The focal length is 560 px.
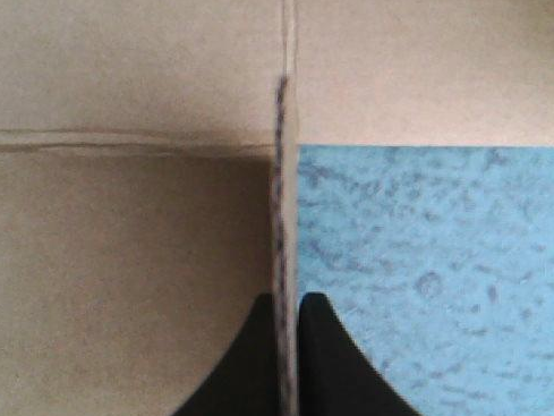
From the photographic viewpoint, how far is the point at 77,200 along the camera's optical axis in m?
0.157

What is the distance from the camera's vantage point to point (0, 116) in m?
0.151

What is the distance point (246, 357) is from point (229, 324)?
0.079 meters

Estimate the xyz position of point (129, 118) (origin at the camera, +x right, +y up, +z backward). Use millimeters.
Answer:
(-41, 25, -156)

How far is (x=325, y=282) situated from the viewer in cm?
17.6

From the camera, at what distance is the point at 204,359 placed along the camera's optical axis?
6.71 inches

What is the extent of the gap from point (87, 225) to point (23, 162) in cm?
2.4

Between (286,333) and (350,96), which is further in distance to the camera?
(350,96)

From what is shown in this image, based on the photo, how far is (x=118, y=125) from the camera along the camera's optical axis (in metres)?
0.156

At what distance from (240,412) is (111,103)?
0.344ft

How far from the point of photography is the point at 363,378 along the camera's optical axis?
86 millimetres

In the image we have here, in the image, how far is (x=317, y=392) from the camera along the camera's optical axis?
0.083 m

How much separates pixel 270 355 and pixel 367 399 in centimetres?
1.9

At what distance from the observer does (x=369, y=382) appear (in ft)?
0.278

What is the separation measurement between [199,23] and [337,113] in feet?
0.156

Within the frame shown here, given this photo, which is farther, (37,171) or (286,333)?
(37,171)

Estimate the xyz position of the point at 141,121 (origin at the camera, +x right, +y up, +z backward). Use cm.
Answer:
(-3.8, 2.4, -15.7)

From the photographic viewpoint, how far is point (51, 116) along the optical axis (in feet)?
0.501

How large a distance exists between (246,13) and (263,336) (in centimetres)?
9.9

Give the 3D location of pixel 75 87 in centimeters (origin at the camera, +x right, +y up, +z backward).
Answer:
(-5.5, 3.3, -15.3)

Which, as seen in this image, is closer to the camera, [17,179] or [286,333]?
[286,333]
